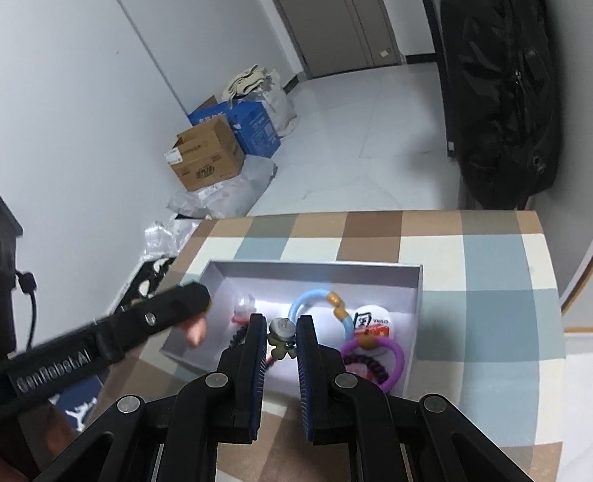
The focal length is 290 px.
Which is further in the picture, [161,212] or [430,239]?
[161,212]

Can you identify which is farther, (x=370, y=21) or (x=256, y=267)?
(x=370, y=21)

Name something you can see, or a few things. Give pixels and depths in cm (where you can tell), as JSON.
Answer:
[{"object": "purple ring", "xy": [399, 359]}, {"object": "blue bangle", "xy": [312, 296]}, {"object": "white badge", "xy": [370, 321], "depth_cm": 21.5}, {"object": "open grey box", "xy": [412, 293]}]

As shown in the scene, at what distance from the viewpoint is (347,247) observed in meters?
0.292

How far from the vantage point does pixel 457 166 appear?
938 millimetres

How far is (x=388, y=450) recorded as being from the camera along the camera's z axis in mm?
50

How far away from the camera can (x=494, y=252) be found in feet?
0.716

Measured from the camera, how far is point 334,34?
1.901m

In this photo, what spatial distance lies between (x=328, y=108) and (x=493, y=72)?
60.53 inches

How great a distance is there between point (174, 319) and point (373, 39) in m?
2.463

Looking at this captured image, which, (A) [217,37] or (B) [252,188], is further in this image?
(A) [217,37]

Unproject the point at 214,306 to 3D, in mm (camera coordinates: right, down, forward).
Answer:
(-75, 60, 255)

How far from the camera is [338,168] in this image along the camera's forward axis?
3.832 ft

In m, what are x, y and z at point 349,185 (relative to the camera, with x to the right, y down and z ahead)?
(0.200, -0.211, 1.073)

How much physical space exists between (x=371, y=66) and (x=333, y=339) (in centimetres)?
244.9

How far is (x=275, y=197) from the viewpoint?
1.169m

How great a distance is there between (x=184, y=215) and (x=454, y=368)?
3.893 ft

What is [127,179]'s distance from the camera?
0.989 meters
